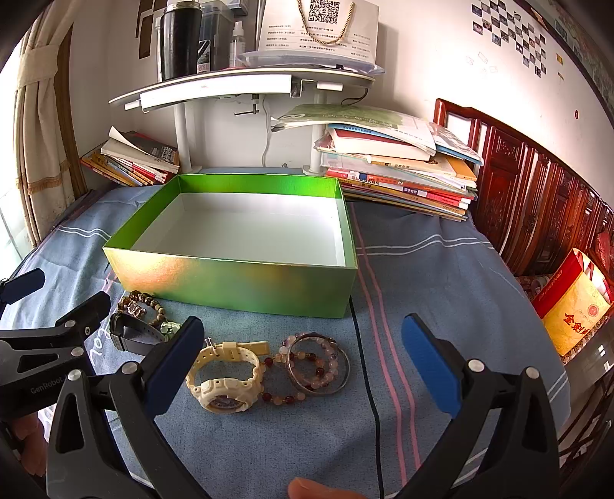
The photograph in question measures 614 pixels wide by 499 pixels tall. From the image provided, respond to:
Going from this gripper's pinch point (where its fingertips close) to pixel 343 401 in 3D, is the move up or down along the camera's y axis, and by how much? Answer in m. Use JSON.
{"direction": "down", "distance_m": 0.091}

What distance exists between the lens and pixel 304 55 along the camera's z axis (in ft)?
0.891

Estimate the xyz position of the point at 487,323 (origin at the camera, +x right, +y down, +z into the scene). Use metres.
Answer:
(0.234, 0.094, 0.223)

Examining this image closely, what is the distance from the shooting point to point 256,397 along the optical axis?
15.5 centimetres

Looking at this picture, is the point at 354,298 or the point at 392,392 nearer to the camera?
the point at 392,392

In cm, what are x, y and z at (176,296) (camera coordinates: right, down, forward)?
(-14.0, 5.2, 23.2)

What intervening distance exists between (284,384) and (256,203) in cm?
28.2

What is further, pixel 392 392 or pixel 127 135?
pixel 127 135

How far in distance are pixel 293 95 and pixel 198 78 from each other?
14.2 cm

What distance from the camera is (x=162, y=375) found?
0.064 metres

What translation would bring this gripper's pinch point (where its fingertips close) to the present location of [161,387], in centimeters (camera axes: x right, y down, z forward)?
(-5.0, 1.2, -6.8)

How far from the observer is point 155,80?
43.1 centimetres

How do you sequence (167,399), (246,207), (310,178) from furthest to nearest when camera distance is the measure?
(246,207)
(310,178)
(167,399)

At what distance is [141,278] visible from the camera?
0.715 ft

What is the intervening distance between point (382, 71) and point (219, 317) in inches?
16.47

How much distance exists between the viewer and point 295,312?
0.234m

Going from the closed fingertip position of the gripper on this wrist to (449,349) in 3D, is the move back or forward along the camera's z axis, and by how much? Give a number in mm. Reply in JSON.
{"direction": "back", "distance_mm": 57}

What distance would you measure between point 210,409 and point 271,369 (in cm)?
6.8

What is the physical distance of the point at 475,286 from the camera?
27.4 centimetres

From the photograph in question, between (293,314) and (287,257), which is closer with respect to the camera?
(293,314)

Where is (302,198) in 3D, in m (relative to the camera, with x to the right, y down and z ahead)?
(-0.002, -0.082, 0.371)

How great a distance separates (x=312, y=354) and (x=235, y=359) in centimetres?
6.9

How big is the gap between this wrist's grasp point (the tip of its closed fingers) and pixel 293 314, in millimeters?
110

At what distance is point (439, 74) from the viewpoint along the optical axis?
429mm

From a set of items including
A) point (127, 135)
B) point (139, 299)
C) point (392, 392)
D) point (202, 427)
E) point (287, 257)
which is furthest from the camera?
point (127, 135)

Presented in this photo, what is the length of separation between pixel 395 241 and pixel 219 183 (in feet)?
0.964

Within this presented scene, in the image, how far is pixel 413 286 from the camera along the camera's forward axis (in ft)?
0.896
